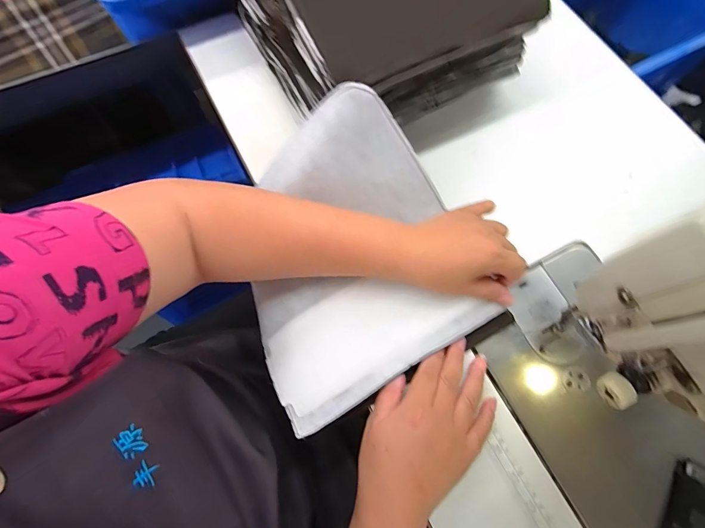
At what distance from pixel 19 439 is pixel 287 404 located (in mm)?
203

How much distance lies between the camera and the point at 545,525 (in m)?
0.315

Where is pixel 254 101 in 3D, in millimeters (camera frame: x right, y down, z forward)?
(-135, -226, 495)

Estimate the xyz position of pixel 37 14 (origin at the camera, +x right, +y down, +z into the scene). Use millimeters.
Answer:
(-473, -376, 538)

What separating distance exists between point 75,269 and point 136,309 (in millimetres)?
59

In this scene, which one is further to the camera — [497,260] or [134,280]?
[497,260]

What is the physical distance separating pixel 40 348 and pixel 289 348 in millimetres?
203

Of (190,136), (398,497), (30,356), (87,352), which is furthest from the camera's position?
(190,136)

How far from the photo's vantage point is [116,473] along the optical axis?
0.200 metres

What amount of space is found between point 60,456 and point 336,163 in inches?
11.66

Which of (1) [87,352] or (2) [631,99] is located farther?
(2) [631,99]

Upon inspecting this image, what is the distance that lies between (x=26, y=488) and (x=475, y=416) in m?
0.309

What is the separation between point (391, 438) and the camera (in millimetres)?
294

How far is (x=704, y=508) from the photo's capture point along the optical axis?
30.9cm

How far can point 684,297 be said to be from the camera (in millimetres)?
195

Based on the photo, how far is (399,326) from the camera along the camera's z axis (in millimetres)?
357

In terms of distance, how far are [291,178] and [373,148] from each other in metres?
0.088

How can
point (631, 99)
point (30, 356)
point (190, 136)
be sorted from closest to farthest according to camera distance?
point (30, 356), point (631, 99), point (190, 136)

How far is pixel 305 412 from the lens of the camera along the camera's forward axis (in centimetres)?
33.6

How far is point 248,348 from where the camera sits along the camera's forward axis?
0.480m

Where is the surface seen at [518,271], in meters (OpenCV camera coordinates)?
(0.156, 0.007, 0.338)

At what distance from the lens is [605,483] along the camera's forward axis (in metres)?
0.370

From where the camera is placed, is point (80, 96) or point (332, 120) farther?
point (80, 96)
